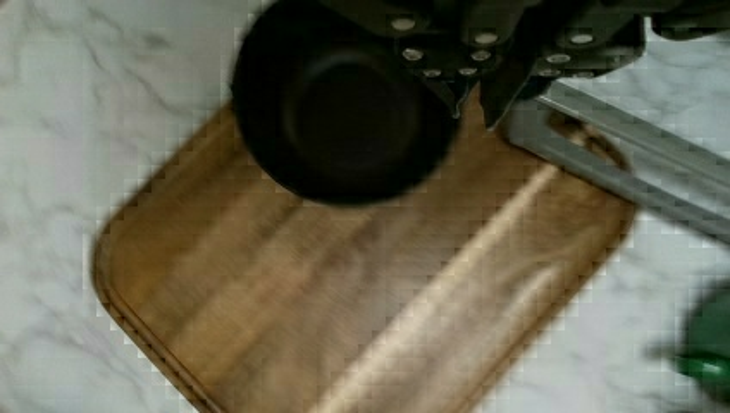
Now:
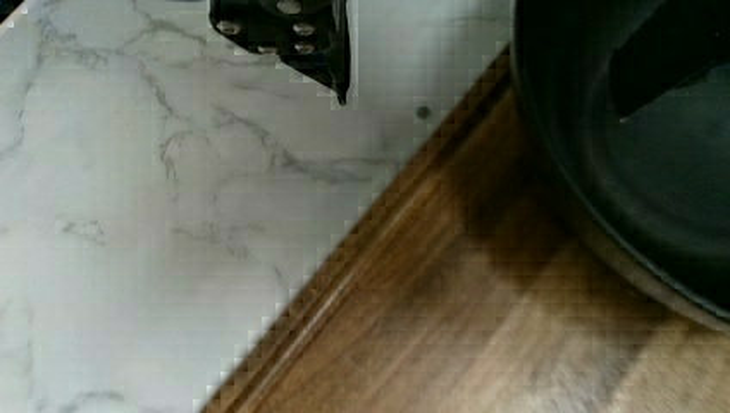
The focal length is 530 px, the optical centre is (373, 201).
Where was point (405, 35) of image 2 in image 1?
[229, 43]
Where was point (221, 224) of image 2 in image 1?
[124, 132]
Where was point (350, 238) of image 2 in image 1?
[184, 146]
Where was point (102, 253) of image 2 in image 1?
[63, 141]
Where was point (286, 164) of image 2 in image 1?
[160, 105]
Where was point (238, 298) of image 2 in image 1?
[130, 169]
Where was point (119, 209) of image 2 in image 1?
[72, 119]
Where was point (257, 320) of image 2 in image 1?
[138, 180]
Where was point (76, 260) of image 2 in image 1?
[49, 143]
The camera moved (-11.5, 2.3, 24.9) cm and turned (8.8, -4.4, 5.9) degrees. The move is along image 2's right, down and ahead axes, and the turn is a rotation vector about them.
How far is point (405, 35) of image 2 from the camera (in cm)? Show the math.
Same point in image 1: (229, 43)
Lens distortion: small
Without the rotation = (229, 43) rotated by (-8.8, 4.4, -5.9) degrees = (265, 143)
Parallax in x = 265 − 405 = -140 px
Pixels from centre = 265 − 373 = -108 px
Depth = (focal length × move right − pixels from centre × move ahead) ÷ parallax = (530 × (-11.5) − (-108) × 24.9) ÷ (-140) = (-6095 − (-2689.2)) ÷ (-140) = -3405.8 ÷ (-140) = 24.3 cm
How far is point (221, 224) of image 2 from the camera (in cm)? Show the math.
Same point in image 1: (124, 132)
Lens distortion: small
Without the rotation = (124, 132) rotated by (-8.8, 4.4, -5.9) degrees = (172, 237)
Parallax in x = 172 − 221 = -49 px
Pixels from centre = 172 − 373 = -201 px
Depth = (focal length × move right − pixels from centre × move ahead) ÷ parallax = (530 × (-11.5) − (-201) × 24.9) ÷ (-49) = (-6095 − (-5004.9)) ÷ (-49) = -1090.1 ÷ (-49) = 22.2 cm
